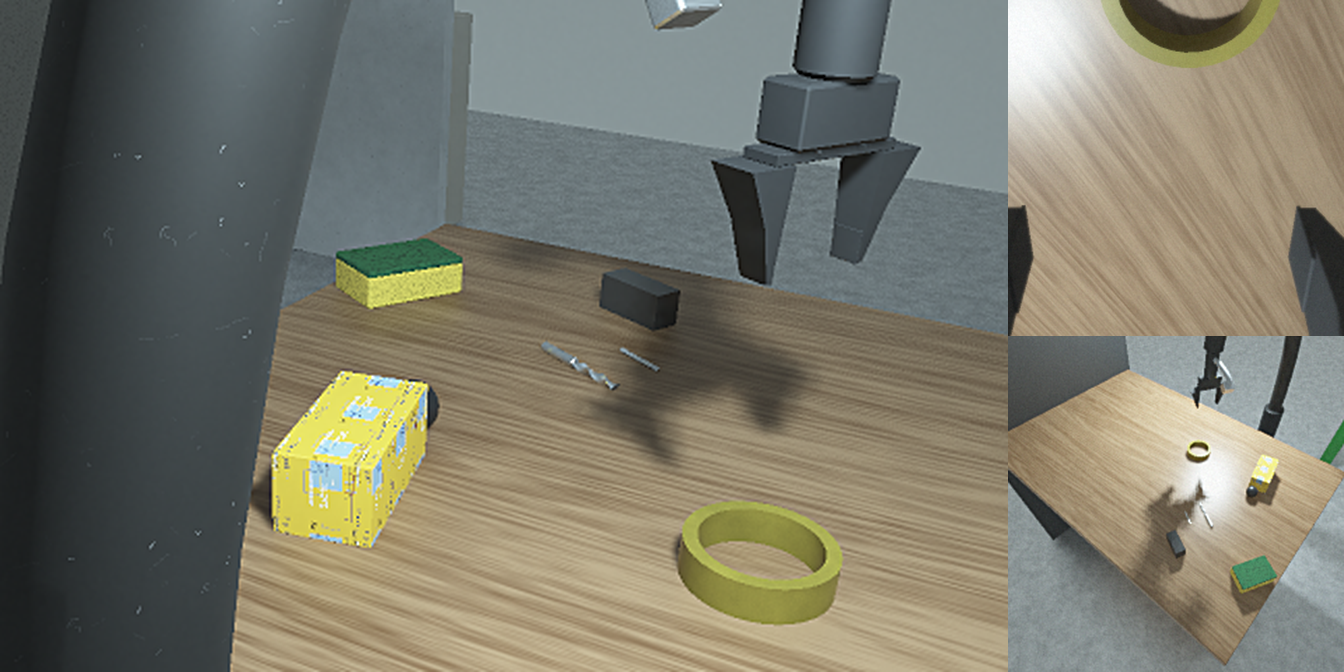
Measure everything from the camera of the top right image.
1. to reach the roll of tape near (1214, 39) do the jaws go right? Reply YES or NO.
YES
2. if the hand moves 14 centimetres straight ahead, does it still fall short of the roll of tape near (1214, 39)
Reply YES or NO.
YES
